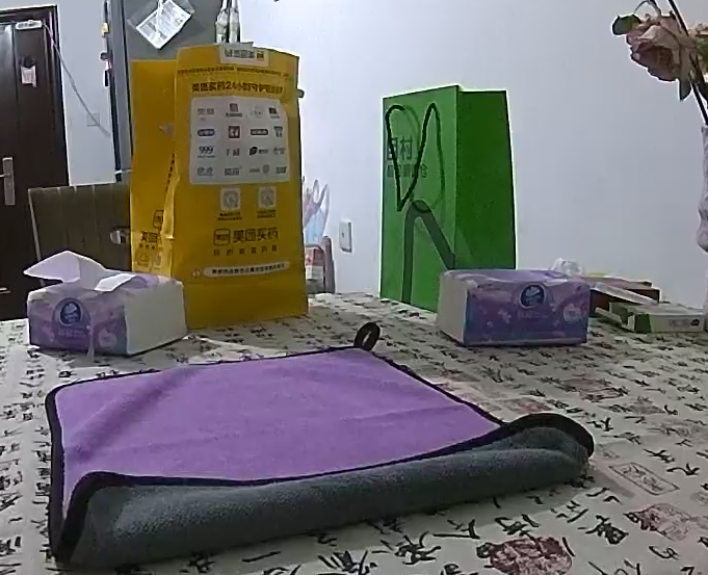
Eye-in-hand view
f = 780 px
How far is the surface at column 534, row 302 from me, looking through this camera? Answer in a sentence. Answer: In camera coordinates, the surface at column 534, row 302 has a depth of 752 mm.
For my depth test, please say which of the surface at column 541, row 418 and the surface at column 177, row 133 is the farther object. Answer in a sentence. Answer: Of the pair the surface at column 541, row 418 and the surface at column 177, row 133, the one farther out is the surface at column 177, row 133.
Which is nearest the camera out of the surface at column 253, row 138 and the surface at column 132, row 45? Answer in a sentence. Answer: For the surface at column 253, row 138 versus the surface at column 132, row 45, closer to the camera is the surface at column 253, row 138.
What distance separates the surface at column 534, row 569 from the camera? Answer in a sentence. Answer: Measured from the camera, the surface at column 534, row 569 is 323 mm away.
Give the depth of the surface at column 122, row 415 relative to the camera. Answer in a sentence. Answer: The camera sees the surface at column 122, row 415 at a depth of 505 mm.
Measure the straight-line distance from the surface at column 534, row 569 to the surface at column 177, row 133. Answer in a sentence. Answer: Between the surface at column 534, row 569 and the surface at column 177, row 133, the distance is 629 mm.
